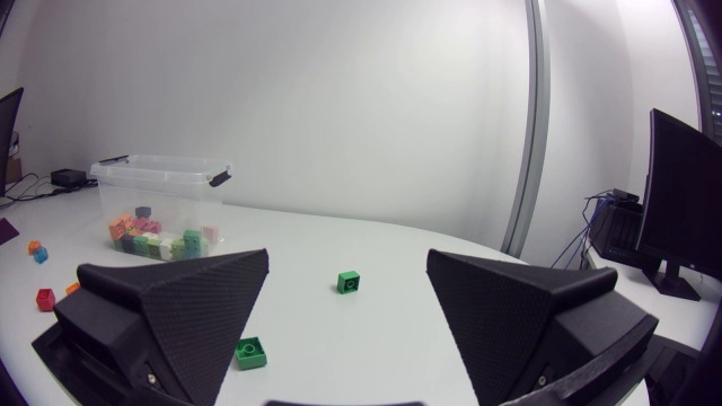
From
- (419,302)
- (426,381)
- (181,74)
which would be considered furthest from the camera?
(181,74)

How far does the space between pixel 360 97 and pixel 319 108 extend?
0.420 feet

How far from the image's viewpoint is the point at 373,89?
744mm

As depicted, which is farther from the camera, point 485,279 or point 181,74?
point 181,74

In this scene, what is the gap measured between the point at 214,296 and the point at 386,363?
0.274 meters

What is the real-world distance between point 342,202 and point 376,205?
0.358 ft

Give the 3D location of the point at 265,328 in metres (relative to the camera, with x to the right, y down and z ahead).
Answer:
(-0.113, 0.184, 0.292)

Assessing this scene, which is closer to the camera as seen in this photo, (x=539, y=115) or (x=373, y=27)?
(x=539, y=115)

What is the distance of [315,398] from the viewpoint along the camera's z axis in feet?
0.645

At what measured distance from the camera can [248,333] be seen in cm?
27.6

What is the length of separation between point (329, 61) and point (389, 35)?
0.213 m

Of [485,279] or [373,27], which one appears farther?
[373,27]

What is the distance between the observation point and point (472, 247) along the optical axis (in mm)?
657

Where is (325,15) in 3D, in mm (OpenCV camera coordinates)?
(-81, -558, 679)

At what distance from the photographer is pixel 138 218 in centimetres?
34.6

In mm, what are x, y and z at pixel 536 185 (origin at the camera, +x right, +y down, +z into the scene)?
(509, -13, 571)

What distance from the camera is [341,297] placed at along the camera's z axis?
1.291 feet

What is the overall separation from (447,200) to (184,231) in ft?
2.524

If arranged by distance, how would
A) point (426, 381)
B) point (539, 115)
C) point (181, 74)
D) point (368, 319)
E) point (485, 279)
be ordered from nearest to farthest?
point (485, 279)
point (426, 381)
point (368, 319)
point (539, 115)
point (181, 74)

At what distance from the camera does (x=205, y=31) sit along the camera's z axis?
658 mm

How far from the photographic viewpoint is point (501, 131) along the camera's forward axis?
0.792 m

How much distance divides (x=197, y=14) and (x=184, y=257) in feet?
2.740

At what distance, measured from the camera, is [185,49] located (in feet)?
2.180
